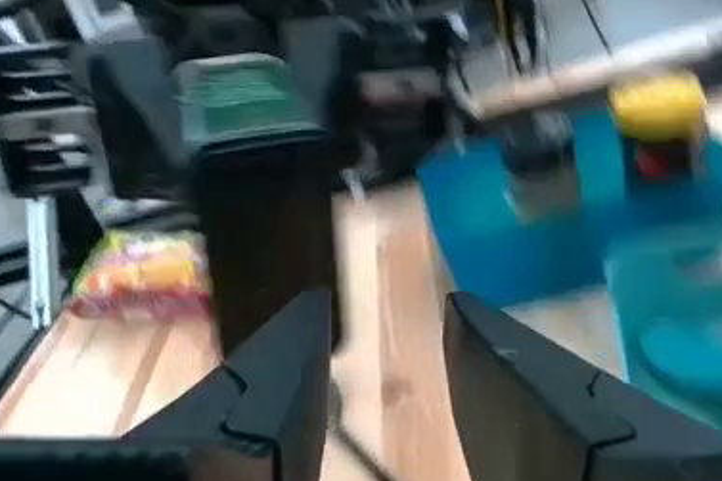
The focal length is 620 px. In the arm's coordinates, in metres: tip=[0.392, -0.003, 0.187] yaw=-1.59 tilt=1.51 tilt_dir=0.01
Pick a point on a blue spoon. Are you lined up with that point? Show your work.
Blue spoon: pixel (686, 357)
Spot straight below the gripper: below the picture
Offset right in the picture ≈ 0.120 m
Offset up in the picture ≈ 0.165 m
Picture right, in the arm's axes = (cos(yaw), sin(yaw)) = (cos(-1.59), sin(-1.59)) = (-0.019, -1.000)
Picture up, in the arm's axes = (-sin(yaw), cos(yaw)) = (1.000, -0.019)
Move = offset right × picture right + offset up × picture up = 0.120 × (-0.019, -1.000) + 0.165 × (1.000, -0.019) = (0.163, -0.123) m
New position = tip + move = (0.392, -0.003) + (0.163, -0.123) = (0.555, -0.126) m
Length of the move = √(0.163² + (-0.123)²) = 0.204 m
Lined up (within 0.02 m)? 0.204 ≥ 0.02, so no
